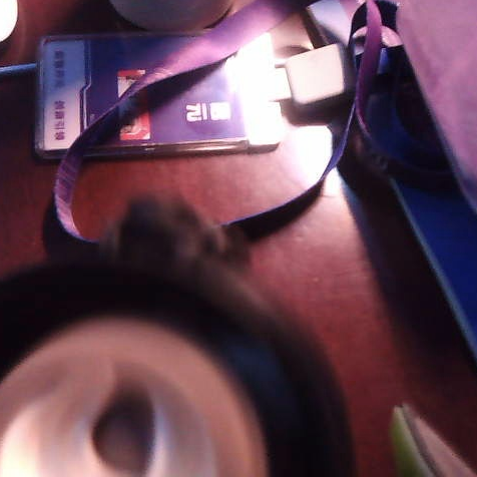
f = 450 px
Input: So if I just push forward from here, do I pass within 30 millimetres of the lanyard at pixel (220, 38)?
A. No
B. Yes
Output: A. No
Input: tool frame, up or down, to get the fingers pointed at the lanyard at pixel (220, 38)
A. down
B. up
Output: B. up
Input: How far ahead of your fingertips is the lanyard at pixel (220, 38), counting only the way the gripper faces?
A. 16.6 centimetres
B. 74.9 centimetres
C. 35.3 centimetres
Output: A. 16.6 centimetres
